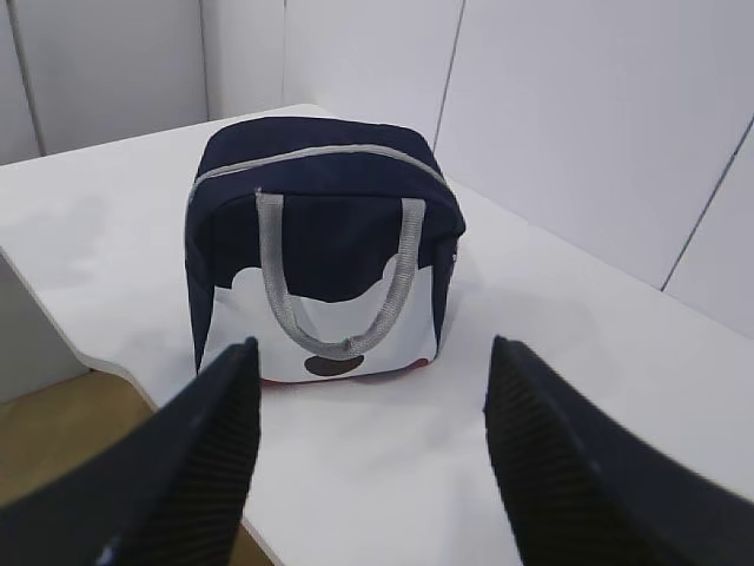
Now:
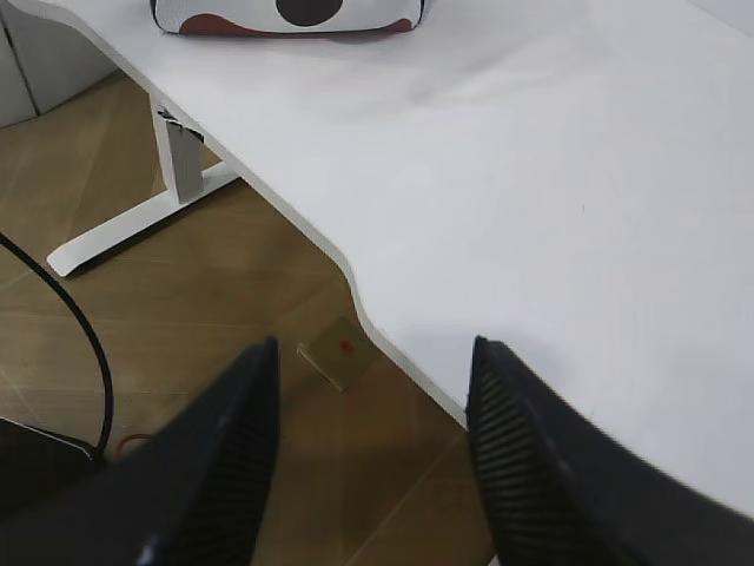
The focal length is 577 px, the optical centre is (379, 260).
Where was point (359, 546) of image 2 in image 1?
out of view
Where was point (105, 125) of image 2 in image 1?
hidden
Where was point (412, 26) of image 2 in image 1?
[430, 361]
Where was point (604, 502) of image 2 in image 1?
on the gripper
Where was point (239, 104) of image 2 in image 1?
[267, 463]
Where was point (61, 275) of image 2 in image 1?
hidden
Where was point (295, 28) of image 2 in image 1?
[321, 377]
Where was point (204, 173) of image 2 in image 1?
hidden
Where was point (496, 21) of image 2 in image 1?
hidden
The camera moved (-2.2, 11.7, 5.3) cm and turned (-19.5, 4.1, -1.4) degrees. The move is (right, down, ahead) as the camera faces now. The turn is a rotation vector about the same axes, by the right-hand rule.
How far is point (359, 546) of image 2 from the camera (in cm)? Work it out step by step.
Same point in image 1: out of view, so can't triangulate
Estimated depth ≈ 103.6 cm
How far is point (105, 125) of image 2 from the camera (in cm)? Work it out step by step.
Same point in image 1: hidden, so can't triangulate
Estimated depth ≈ 155.7 cm
